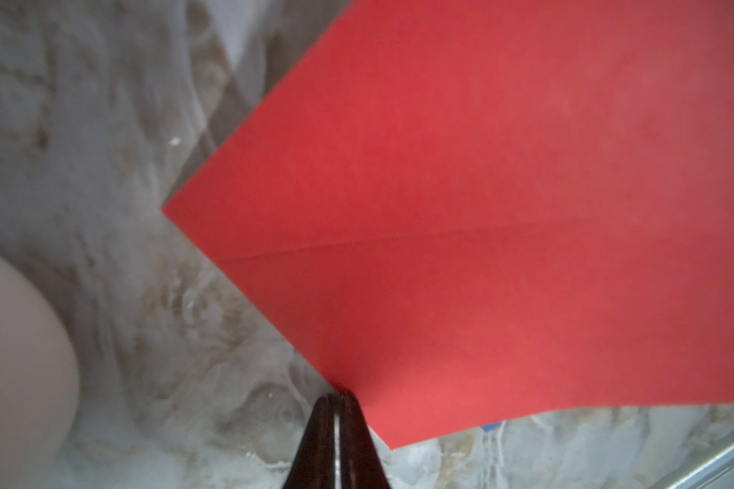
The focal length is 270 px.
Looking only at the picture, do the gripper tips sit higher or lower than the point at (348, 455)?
higher

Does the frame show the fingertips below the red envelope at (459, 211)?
yes

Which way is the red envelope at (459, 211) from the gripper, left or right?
right

